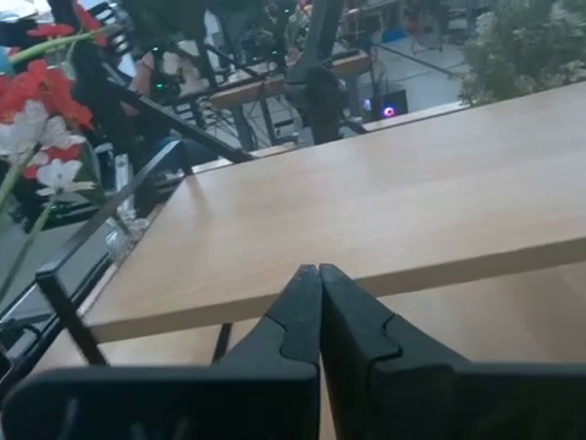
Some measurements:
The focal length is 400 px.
farther object (point (570, 141) | point (490, 246)) = point (570, 141)
farther object (point (156, 146) | point (270, 270)) = point (156, 146)
farther object (point (83, 183) | point (208, 176)) = point (208, 176)
point (89, 245) camera distance = 19.7 cm
straight-line distance point (156, 146) to point (270, 270) = 60.8 cm
point (490, 246) ↔ point (89, 245) distance = 18.6 cm
estimated 3D distance, point (83, 183) to point (208, 176) = 11.3 cm
